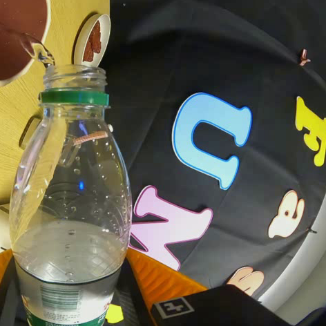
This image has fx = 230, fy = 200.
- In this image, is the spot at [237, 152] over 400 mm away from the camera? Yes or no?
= Yes
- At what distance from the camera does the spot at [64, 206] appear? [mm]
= 84
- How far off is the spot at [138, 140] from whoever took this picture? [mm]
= 699
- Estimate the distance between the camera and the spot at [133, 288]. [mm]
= 95
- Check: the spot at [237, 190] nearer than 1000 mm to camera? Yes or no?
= Yes
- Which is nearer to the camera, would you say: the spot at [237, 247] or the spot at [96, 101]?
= spot at [96, 101]
